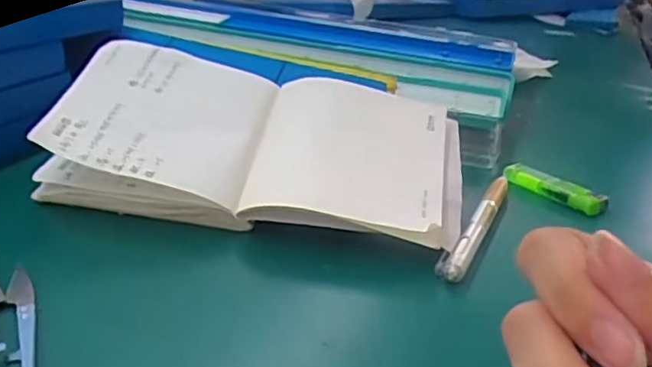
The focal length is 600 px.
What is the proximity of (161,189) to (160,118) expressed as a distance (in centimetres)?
5.6

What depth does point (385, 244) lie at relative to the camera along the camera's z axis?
0.329 m

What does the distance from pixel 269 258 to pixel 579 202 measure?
7.87 inches

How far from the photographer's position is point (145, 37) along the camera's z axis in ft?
1.628

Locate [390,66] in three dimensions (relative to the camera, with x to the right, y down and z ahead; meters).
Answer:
(0.060, -0.110, 0.562)

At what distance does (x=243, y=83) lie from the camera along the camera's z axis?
0.418m

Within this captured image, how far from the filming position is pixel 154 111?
0.369 meters

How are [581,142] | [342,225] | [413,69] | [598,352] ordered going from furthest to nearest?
[581,142] > [413,69] > [342,225] > [598,352]

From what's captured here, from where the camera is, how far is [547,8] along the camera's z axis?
1.163 m

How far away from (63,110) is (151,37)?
172mm

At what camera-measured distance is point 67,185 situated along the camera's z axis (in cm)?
34.1

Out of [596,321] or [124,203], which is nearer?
[596,321]

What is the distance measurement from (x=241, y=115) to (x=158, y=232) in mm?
98

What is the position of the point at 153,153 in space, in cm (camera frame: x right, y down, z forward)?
(-9.8, -1.7, 34.4)

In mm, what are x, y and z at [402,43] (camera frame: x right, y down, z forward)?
(78, -142, 612)

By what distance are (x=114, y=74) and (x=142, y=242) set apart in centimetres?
11.9

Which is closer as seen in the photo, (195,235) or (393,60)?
(195,235)

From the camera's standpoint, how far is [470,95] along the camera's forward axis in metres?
0.532

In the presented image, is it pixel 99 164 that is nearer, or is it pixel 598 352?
pixel 598 352

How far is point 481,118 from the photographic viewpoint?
1.611 feet

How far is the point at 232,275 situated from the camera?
1.119ft

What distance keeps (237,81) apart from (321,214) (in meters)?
0.142

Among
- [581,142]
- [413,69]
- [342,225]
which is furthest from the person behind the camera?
[581,142]
